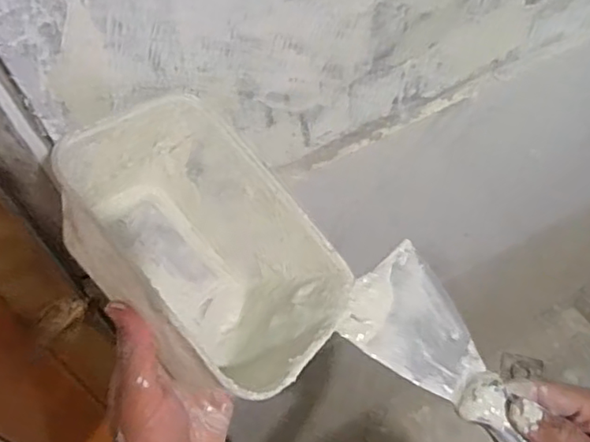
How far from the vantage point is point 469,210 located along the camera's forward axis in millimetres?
1308

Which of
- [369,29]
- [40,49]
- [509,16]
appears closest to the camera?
[40,49]

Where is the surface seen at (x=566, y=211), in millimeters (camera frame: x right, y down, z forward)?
(560, -20, 1238)

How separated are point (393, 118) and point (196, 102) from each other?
0.759 ft

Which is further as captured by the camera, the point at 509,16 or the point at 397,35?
the point at 509,16

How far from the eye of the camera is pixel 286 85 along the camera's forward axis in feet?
1.478

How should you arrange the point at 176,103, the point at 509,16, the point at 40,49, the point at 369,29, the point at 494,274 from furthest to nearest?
the point at 494,274 > the point at 509,16 > the point at 369,29 > the point at 176,103 > the point at 40,49

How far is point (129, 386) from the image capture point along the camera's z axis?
0.341 meters

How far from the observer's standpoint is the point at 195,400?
385 millimetres

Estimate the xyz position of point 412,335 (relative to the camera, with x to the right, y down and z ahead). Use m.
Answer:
(0.072, 0.070, 0.368)

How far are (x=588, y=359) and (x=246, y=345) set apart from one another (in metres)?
1.417

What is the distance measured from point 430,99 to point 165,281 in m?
0.311

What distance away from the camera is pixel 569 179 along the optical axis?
47.30 inches

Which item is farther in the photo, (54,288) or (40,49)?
(54,288)

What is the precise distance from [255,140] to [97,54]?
6.12 inches

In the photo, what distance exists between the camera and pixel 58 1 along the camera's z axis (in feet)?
1.033

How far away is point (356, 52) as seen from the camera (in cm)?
46.1

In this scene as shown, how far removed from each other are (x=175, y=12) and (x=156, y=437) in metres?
0.246

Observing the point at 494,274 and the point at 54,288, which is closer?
the point at 54,288

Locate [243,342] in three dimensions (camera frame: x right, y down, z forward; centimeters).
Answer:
(-3.3, 7.7, 38.3)

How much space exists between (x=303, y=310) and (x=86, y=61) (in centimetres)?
19.5

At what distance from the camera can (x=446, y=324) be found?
375 millimetres

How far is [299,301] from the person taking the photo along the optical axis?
1.224ft
